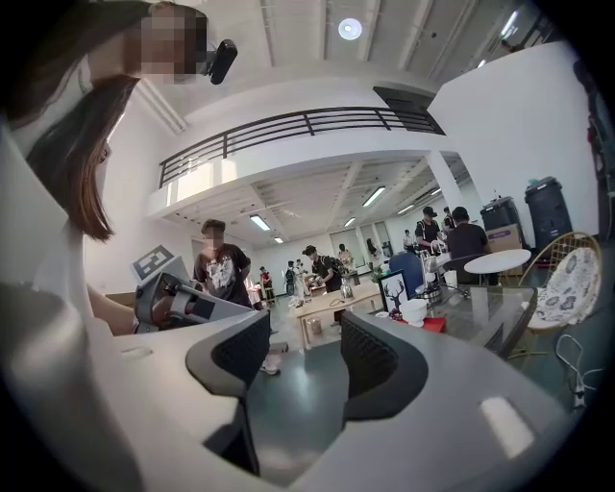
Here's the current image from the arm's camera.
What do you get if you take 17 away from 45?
28
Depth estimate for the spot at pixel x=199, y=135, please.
2.16 m.
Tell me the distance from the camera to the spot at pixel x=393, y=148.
1.91 m.
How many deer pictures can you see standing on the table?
There is one deer picture on the table.
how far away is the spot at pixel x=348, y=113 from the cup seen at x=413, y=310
3.32 m.
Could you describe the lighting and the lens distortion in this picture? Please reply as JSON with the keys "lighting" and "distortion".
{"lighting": "bright indoor lighting", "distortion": "strong fisheye curve with dark corners"}
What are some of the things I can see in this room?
People, tables, chairs, a balcony railing, ceiling lights, large dark bins
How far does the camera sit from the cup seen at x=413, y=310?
0.42 m.
